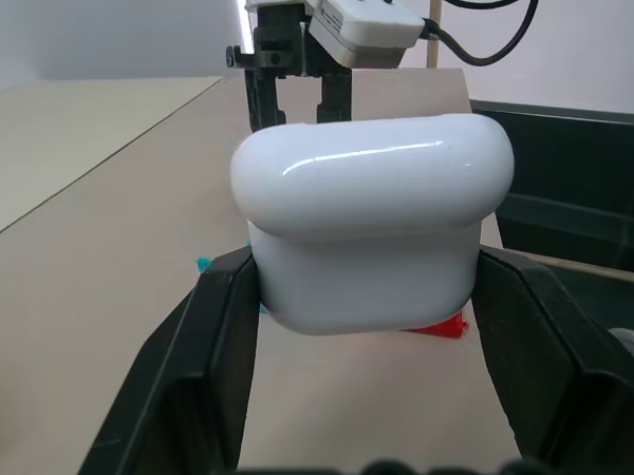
the surface at (271,169) distance from viewpoint (inches):
3
depth at the surface at (367,147) (inches):
3
depth order the surface at (217,265) vs the surface at (560,334) - farther:
surface at (217,265)
measured distance the surface at (560,334) to the surface at (271,169) (inches):
2
